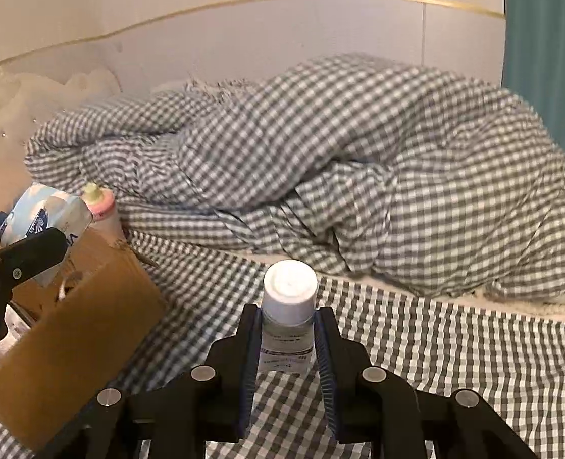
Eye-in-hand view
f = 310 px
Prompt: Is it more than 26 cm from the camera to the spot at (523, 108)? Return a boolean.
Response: True

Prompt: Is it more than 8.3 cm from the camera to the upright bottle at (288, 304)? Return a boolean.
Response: True

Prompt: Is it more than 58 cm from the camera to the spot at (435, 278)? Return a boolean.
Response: False

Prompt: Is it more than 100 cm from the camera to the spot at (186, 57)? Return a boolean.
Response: True

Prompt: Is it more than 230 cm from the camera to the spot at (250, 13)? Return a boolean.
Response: False

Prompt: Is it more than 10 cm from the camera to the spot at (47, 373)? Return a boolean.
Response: True

